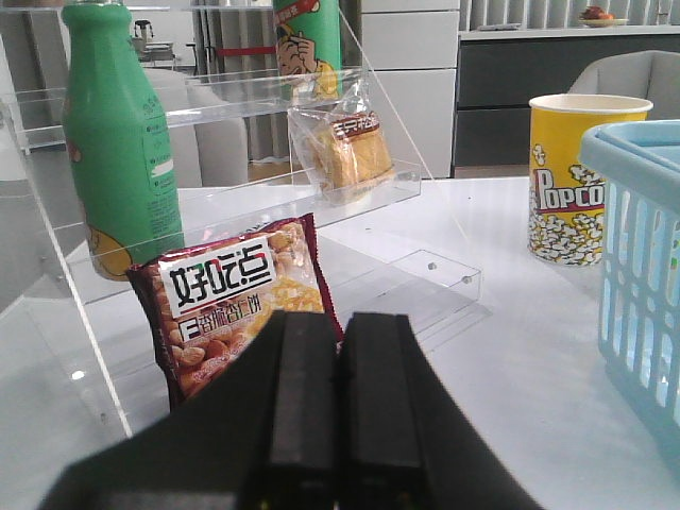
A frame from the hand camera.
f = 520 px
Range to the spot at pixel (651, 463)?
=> 33.0 cm.
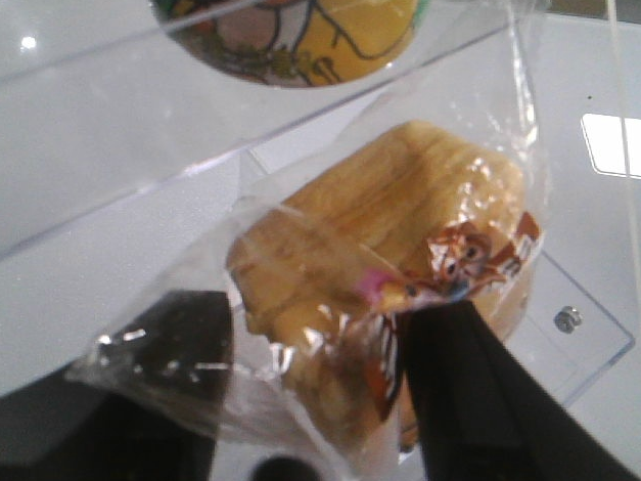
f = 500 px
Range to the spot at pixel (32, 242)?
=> 29.9 cm.
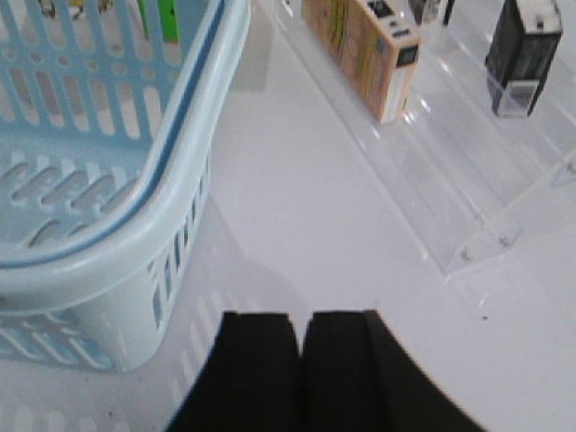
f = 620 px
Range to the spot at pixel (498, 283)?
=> 42.8 cm.
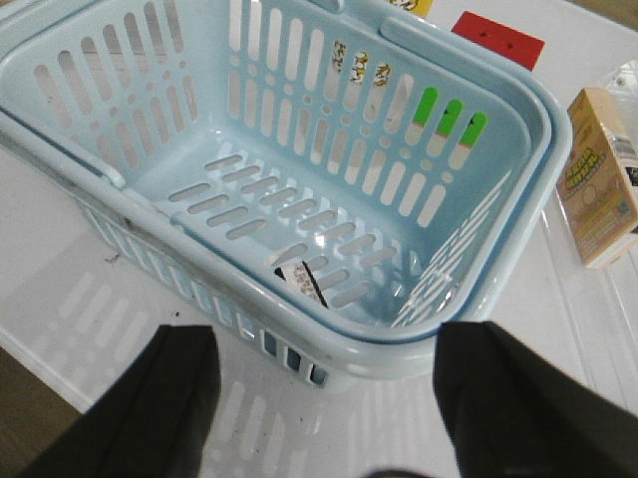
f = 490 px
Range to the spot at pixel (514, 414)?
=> 8.3 cm.
